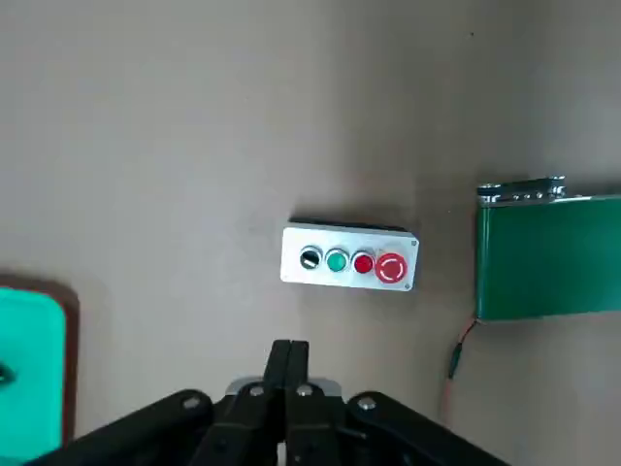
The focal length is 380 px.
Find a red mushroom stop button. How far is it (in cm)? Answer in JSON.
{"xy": [391, 269], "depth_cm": 45.8}
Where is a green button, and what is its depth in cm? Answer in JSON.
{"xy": [337, 259], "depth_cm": 46.6}
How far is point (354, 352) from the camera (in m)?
0.579
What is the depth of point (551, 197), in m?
0.474
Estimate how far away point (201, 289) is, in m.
0.555
